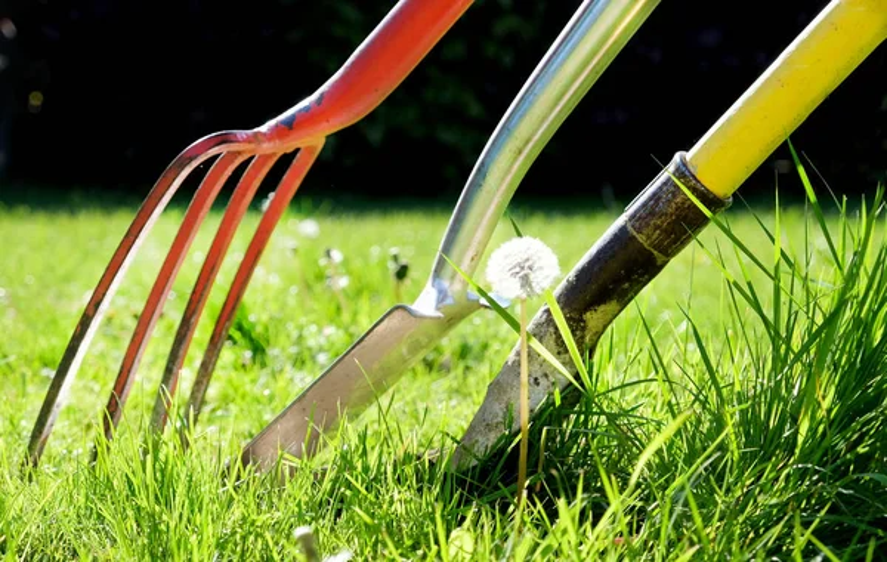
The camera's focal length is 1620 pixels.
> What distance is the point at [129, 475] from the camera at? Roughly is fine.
36 inches.
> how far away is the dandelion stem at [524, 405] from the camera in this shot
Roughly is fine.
33 inches.
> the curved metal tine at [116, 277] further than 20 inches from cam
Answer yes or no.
Yes.
